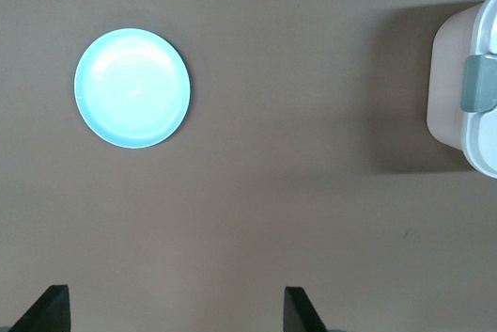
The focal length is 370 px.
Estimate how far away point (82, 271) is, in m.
0.675
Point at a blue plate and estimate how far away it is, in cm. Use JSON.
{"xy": [132, 88], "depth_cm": 58.3}
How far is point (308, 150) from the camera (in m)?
0.598
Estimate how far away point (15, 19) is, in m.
0.573
